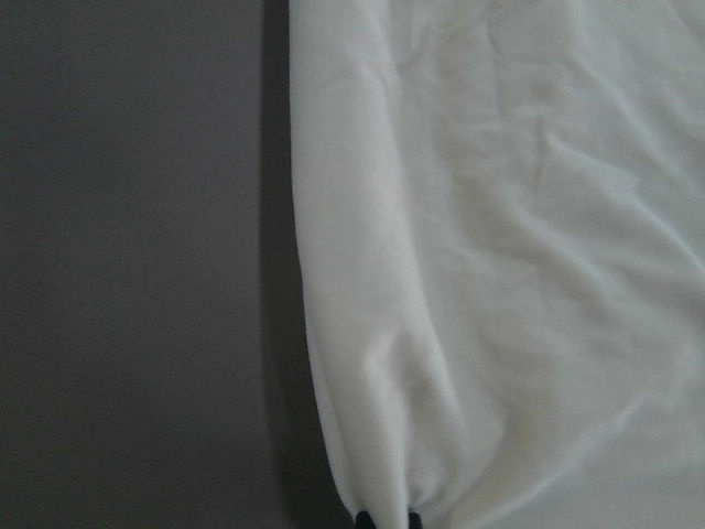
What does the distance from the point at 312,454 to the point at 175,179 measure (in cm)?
9.7

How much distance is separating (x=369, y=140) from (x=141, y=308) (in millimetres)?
88

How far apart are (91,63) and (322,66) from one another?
7.5cm

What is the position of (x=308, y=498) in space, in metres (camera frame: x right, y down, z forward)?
(-0.013, 0.070, 0.154)

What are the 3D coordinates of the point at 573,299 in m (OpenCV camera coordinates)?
(0.072, 0.010, 0.168)

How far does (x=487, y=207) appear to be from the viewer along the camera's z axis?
0.17 m

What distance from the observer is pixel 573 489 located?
0.15 metres

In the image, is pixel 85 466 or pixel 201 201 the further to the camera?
pixel 201 201

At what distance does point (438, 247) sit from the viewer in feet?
0.55

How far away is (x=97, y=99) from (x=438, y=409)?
14.5 cm

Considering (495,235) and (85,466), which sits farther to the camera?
(495,235)

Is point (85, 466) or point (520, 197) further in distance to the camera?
point (520, 197)

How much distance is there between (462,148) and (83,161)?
12.4cm

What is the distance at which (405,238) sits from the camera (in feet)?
0.53

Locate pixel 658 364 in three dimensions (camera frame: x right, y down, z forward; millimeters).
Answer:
(100, 32, 167)

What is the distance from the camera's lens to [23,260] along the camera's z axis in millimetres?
152

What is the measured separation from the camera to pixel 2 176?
155 millimetres

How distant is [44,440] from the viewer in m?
0.14

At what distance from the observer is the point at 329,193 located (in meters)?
0.16

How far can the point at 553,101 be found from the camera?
0.601ft

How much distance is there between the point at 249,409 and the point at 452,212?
0.299 feet
